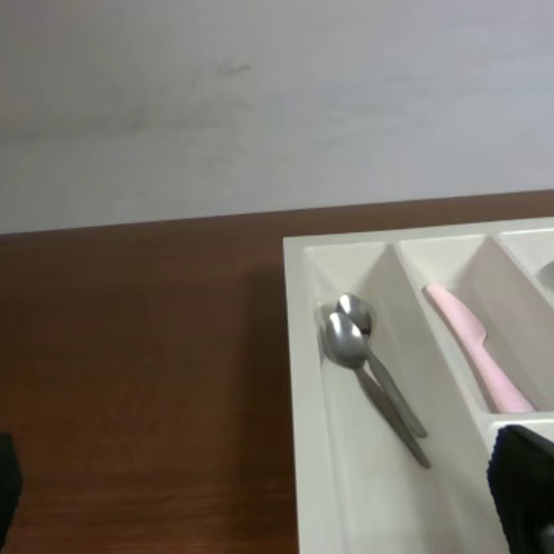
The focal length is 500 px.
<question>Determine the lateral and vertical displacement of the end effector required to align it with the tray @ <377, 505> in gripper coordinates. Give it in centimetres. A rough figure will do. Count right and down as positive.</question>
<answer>[6, 15]</answer>
